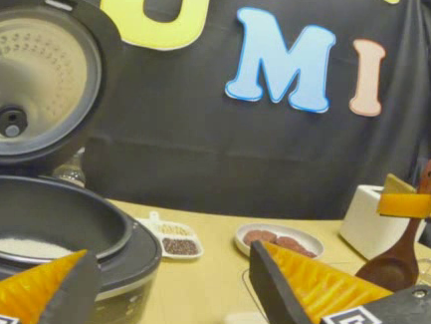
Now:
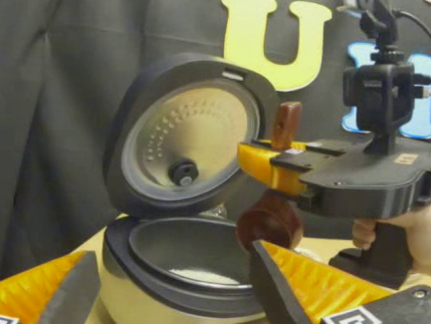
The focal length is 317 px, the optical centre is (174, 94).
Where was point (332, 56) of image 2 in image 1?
[219, 18]
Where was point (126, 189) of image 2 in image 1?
out of view
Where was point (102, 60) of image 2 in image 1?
out of view
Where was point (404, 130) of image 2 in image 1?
[293, 101]
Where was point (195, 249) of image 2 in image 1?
[24, 215]
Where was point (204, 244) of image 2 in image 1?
[37, 210]
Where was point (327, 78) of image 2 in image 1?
[211, 41]
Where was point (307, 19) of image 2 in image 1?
out of view
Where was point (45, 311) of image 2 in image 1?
on the gripper
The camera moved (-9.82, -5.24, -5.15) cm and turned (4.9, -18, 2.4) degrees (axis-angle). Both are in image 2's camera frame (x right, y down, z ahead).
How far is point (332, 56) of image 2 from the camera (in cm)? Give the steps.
Same point in image 1: (219, 18)
Lens distortion: too large to triangulate
Estimated depth ≈ 91.0 cm
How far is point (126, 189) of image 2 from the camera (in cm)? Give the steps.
Same point in image 1: out of view, so can't triangulate
Estimated depth ≈ 40.8 cm
